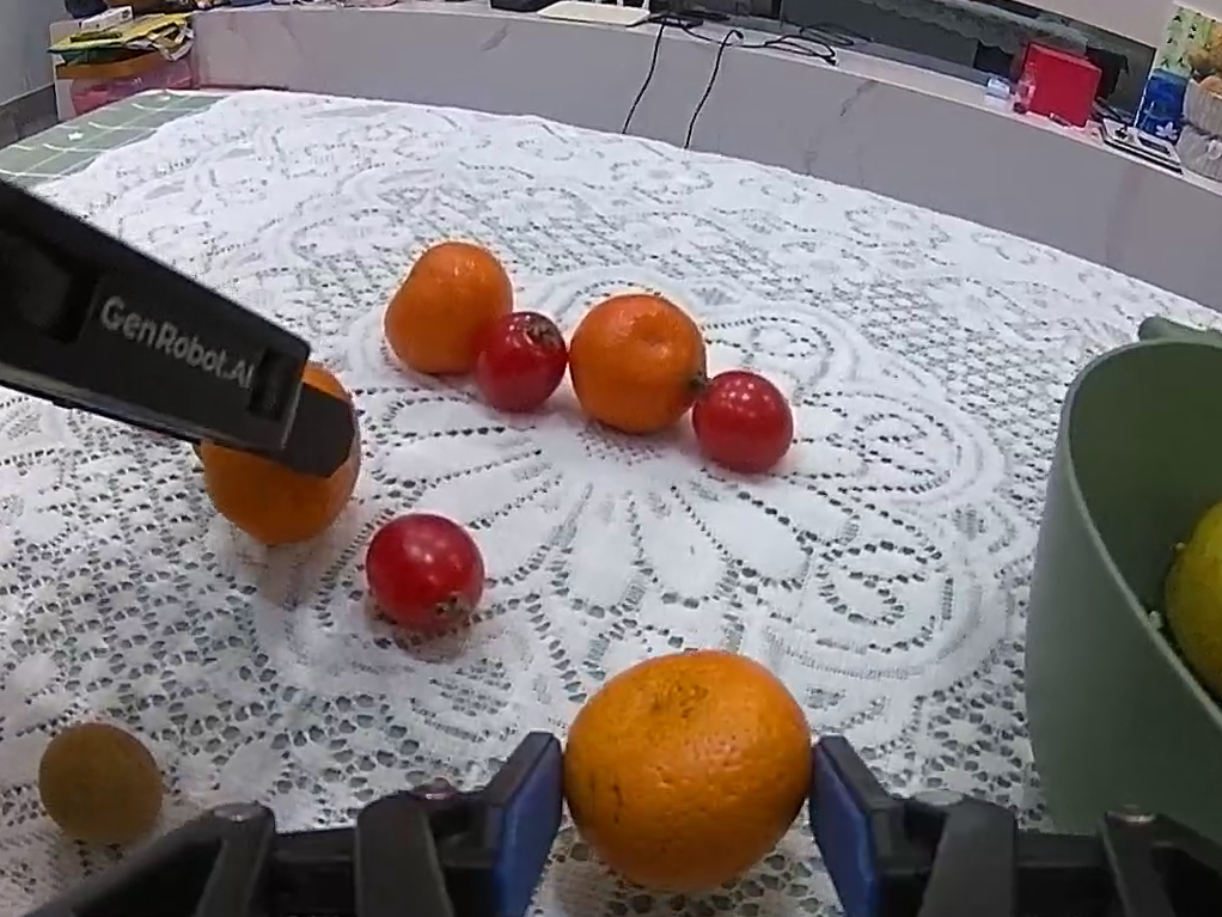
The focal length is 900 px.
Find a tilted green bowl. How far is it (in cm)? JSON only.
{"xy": [1097, 600], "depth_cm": 14.0}
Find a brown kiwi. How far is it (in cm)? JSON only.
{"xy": [99, 782], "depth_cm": 14.6}
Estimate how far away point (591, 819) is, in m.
0.14
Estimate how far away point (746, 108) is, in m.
1.44
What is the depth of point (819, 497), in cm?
27.3
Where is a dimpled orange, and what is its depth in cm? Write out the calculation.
Pixel: (685, 769)
Endpoints: (596, 854), (779, 681)
Span in pixels = sqrt((779 - 596)**2 + (854 - 681)**2) = 252 px
Physical span ~ 4.0 cm
Distance from the camera = focal length * physical span / span in pixels = 900 * 4.0 / 252 = 14.3 cm
